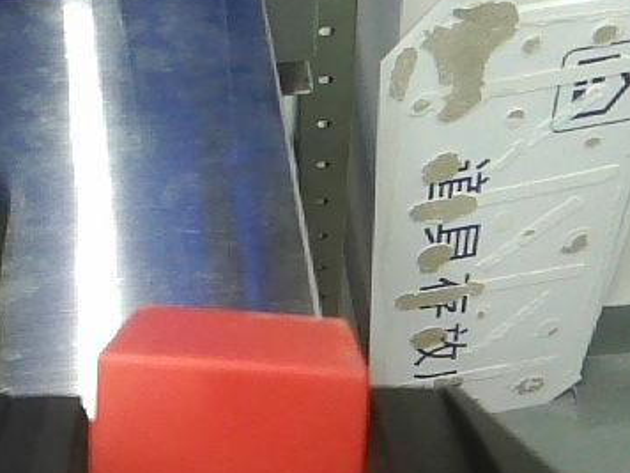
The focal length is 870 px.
[request] What is the direct line distance between pixel 310,298 and pixel 0,68 in inches?
[reply] 9.0
[request] Can you tell me which is farther away, pixel 358,179 or pixel 243,117?
[reply] pixel 358,179
[request] For my depth test, please say which of pixel 310,298 and pixel 0,68 is the farther object.
[reply] pixel 0,68
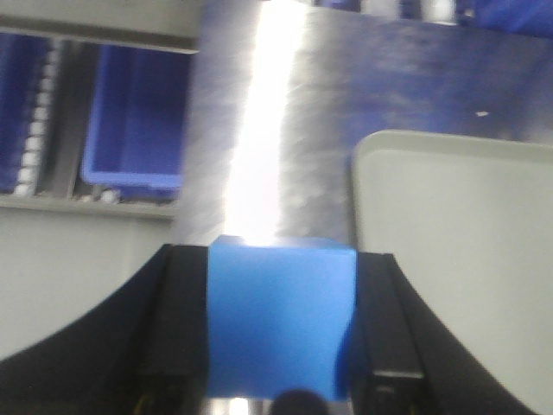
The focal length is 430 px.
[request] What is the direct line distance between pixel 500,333 and pixel 60,363 in inches?
[reply] 11.8
[request] Can you tell me which is farther away, pixel 295,184 or pixel 60,363?
[reply] pixel 295,184
[request] For my depth test, please say which of pixel 463,151 and pixel 460,402 is the farther object.
[reply] pixel 463,151
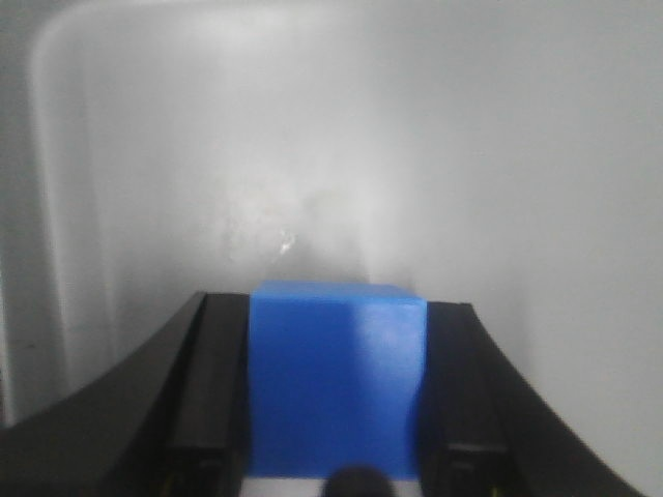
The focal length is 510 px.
[request] What is the direct line distance between pixel 294,282 and pixel 525,171 in inches?
[reply] 3.6
[request] Can you tell me which is farther away, pixel 378,341 or pixel 142,185?
[reply] pixel 142,185
[request] For my depth test, please say which of pixel 243,307 and pixel 174,82 is the farther object.
[reply] pixel 174,82
